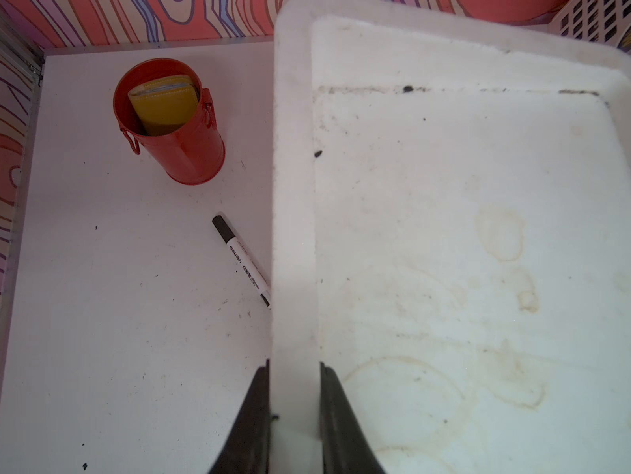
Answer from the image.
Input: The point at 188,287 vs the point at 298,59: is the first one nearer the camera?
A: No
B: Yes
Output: A
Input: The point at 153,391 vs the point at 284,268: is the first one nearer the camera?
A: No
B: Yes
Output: A
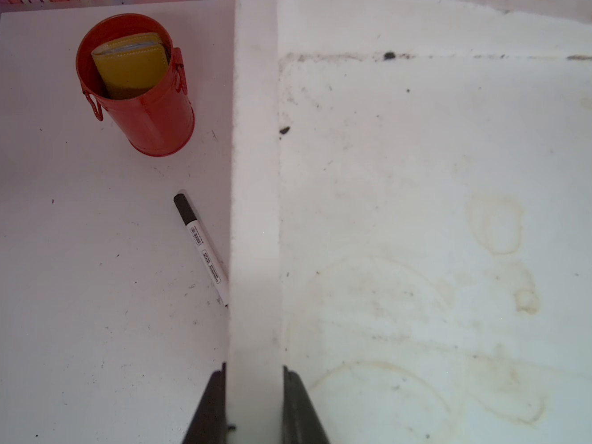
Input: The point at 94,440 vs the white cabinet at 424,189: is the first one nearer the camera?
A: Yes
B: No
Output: B
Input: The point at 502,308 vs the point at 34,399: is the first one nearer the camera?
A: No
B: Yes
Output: B
